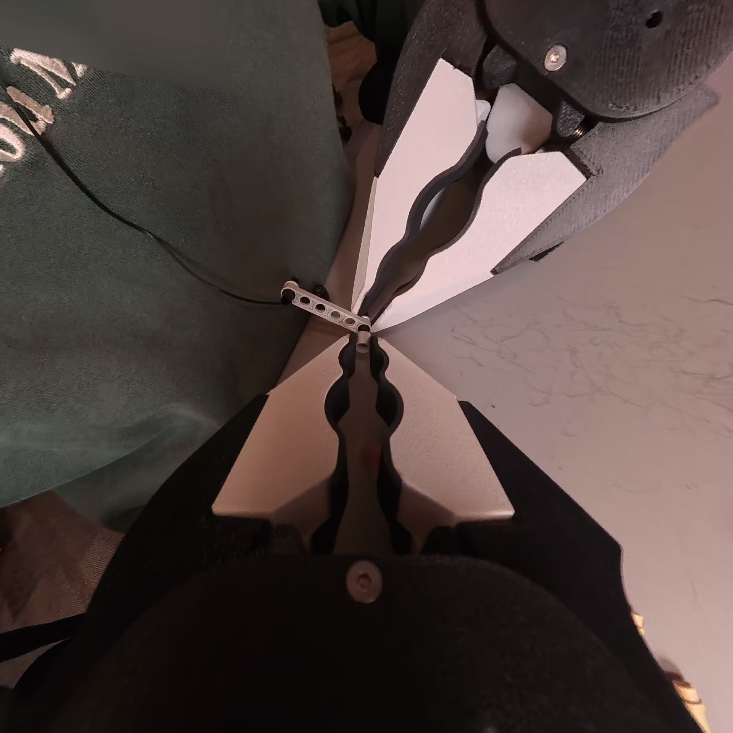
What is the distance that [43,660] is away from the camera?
0.529 feet

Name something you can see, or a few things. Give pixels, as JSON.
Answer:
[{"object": "small grey bush", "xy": [362, 342]}]

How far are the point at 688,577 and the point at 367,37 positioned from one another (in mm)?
373

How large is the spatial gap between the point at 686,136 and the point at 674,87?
109mm

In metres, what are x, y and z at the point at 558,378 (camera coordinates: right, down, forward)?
(0.084, 0.005, 0.135)

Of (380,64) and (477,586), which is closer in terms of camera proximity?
(477,586)

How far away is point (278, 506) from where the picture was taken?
6.4 centimetres

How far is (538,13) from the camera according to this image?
0.089 meters

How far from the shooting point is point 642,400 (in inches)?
4.74

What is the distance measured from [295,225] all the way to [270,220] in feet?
0.057

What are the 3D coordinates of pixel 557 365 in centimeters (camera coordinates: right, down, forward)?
(8.5, 0.0, 13.7)

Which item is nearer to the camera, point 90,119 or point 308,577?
point 308,577

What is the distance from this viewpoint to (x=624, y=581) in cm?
10.3

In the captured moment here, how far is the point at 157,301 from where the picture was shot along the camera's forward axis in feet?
0.488

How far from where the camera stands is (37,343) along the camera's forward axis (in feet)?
0.397

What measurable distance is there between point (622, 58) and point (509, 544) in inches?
5.19

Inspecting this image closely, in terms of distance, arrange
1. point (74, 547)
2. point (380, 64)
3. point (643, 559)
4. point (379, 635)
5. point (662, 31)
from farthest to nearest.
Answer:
point (74, 547)
point (380, 64)
point (643, 559)
point (662, 31)
point (379, 635)

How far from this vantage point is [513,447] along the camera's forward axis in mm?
79
